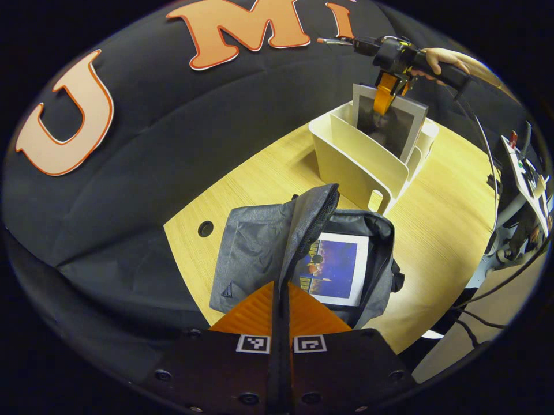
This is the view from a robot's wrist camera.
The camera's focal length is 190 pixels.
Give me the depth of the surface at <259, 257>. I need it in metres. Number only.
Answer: 0.411
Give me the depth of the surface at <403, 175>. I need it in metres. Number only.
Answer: 0.336
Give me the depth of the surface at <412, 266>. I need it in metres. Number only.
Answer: 0.322
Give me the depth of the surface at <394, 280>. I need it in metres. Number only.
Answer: 0.300
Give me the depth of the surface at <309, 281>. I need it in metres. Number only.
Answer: 0.345
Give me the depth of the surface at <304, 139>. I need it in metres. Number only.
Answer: 0.625
